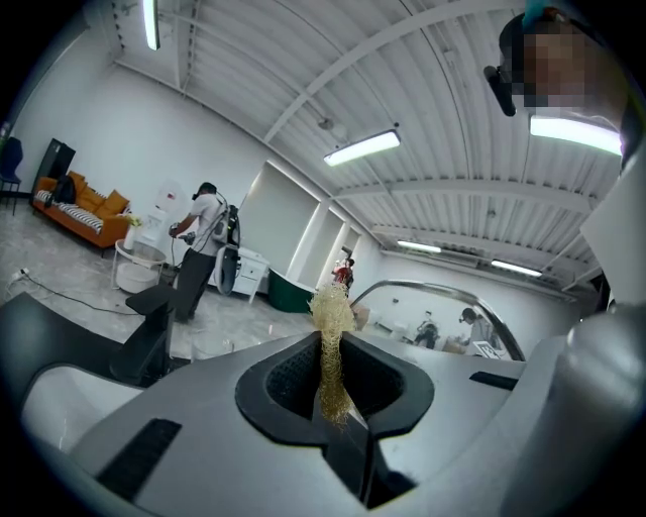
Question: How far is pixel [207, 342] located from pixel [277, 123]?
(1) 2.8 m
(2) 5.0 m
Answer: (1) 2.8 m

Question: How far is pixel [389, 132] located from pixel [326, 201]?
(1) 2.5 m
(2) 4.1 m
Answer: (1) 2.5 m

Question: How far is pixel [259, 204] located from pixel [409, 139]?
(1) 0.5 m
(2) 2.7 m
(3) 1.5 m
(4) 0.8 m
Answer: (2) 2.7 m

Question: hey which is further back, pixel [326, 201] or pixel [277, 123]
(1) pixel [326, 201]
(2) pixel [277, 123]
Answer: (1) pixel [326, 201]

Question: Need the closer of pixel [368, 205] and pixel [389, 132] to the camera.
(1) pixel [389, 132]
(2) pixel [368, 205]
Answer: (1) pixel [389, 132]

